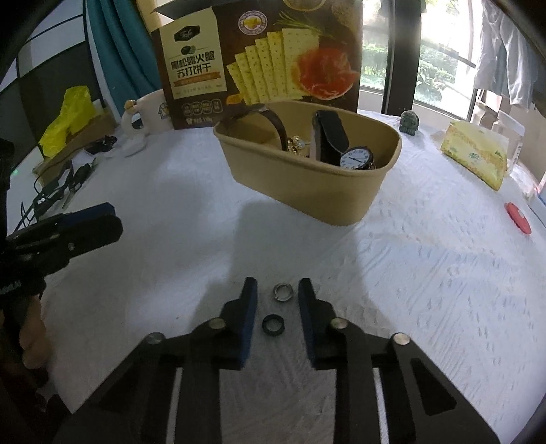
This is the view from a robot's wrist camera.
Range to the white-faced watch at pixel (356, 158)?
I'd estimate 18.8 cm.
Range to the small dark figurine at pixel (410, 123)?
I'd estimate 26.3 cm.
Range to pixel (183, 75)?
I'd estimate 24.7 cm.
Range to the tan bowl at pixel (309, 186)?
I'd estimate 14.3 cm.
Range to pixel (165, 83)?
I'd estimate 26.2 cm.
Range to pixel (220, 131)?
I'd estimate 18.0 cm.
